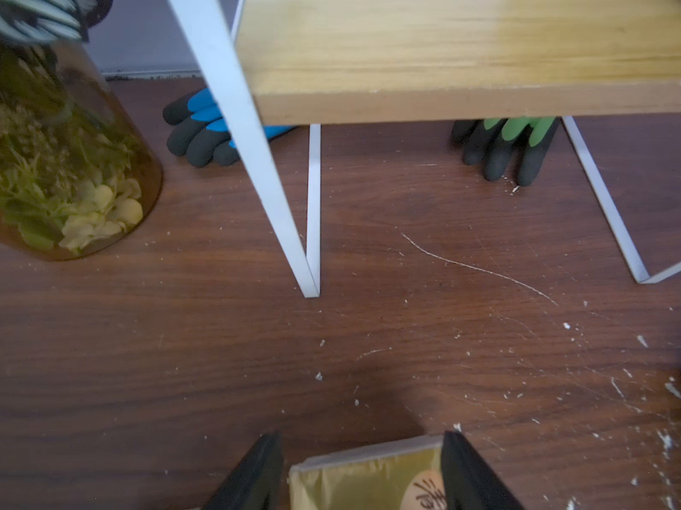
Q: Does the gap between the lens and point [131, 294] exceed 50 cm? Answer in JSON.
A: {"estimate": false}
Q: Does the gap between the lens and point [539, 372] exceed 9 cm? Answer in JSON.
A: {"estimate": true}
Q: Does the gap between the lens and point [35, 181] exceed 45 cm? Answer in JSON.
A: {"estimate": false}
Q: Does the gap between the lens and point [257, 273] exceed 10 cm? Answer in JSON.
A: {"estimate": true}
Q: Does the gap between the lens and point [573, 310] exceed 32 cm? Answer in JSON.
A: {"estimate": false}
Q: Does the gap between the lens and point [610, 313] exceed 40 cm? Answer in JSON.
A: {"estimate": false}
